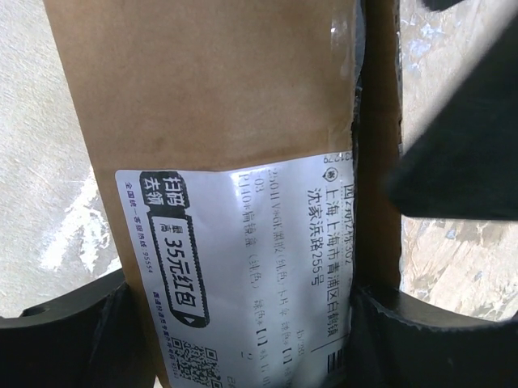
you're the gripper. is the label less than 0.14 m from your fingertips?
A: No
B: Yes
Answer: B
